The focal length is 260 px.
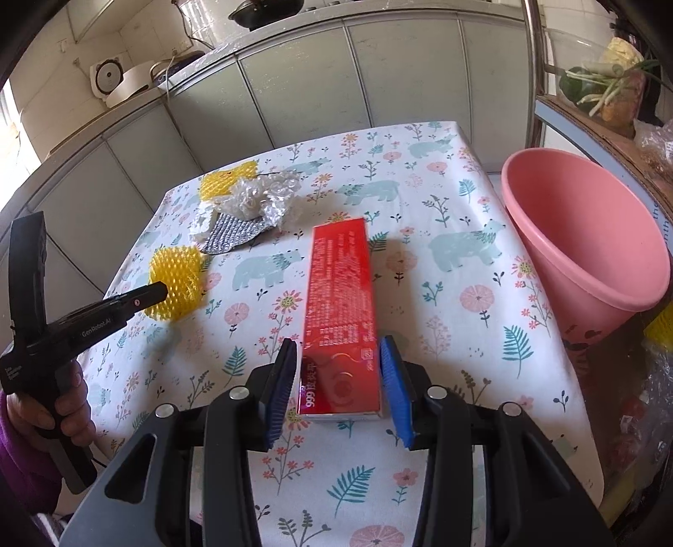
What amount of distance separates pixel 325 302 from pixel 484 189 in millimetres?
174

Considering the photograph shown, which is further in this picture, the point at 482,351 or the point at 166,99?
the point at 166,99

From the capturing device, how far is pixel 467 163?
226 mm

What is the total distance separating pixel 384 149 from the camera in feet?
0.972

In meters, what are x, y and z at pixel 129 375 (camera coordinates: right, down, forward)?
(-0.201, 0.095, 0.176)

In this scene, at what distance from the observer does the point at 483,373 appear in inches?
4.64

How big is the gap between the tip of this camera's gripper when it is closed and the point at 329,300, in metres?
0.030

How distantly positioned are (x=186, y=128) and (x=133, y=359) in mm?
1052

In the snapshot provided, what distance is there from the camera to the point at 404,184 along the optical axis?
24.3 centimetres

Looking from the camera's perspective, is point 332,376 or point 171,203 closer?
point 332,376

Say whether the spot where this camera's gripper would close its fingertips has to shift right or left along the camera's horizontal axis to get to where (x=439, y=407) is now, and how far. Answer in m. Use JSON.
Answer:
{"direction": "right", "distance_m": 0.030}

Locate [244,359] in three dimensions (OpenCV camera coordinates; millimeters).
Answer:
(-65, 57, 165)

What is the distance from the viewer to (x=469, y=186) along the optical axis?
0.685 ft

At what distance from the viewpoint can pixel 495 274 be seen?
15.3 cm

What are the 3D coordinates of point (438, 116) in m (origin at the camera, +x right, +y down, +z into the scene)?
(0.376, -0.604, 0.780)

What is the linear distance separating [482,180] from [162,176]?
103.4 cm

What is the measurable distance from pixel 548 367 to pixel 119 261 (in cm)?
93.8

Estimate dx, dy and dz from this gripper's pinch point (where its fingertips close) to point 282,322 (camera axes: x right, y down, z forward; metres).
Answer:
(-0.040, -0.005, 0.049)

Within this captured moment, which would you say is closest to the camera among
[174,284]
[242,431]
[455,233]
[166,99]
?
[242,431]

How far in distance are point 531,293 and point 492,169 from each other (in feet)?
3.551

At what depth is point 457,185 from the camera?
222 millimetres

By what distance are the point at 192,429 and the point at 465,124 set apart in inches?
43.54

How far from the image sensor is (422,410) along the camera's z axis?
2.82 inches

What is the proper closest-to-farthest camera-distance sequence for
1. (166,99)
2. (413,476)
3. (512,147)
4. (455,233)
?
(413,476) → (455,233) → (166,99) → (512,147)

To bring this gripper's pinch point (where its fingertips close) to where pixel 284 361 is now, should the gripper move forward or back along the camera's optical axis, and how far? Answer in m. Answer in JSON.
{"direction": "back", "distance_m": 0.027}

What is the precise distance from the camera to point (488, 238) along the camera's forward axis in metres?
0.172

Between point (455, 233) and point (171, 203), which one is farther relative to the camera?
point (171, 203)
